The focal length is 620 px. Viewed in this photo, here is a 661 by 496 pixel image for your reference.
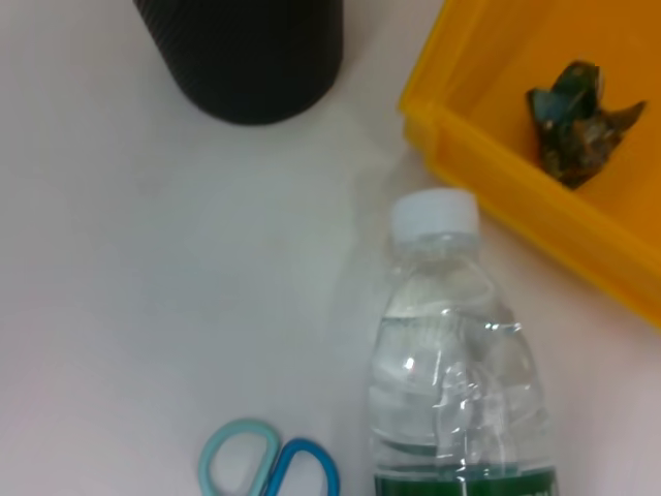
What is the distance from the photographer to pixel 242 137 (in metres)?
0.275

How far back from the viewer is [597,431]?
242 millimetres

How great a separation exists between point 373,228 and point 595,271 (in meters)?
0.088

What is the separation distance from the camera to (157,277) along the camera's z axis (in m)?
0.258

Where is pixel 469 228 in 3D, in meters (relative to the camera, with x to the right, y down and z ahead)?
(0.048, -0.007, 0.226)

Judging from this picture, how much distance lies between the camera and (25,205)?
0.876 feet

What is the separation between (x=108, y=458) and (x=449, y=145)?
0.173 metres

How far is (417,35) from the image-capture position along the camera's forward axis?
0.945 ft

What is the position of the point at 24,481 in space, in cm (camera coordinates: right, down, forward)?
(-11.8, 8.8, 23.8)

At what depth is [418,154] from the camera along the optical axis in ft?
0.894

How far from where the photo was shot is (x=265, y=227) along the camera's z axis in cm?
26.4

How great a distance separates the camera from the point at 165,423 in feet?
0.799

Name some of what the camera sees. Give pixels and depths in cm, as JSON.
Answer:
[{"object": "white cap", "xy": [436, 214], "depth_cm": 22.5}]

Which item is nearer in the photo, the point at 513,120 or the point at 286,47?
the point at 286,47

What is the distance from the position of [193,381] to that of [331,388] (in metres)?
0.054

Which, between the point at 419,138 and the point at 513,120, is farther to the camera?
the point at 513,120

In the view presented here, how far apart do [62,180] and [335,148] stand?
118 mm
